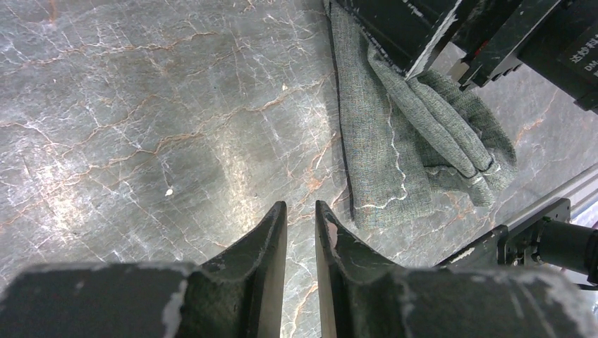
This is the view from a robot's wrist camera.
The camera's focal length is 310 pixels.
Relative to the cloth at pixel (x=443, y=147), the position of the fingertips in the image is lower.
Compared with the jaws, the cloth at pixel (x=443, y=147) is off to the right.
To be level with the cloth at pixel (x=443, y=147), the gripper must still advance 3 in.
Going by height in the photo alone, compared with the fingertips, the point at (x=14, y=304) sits lower.
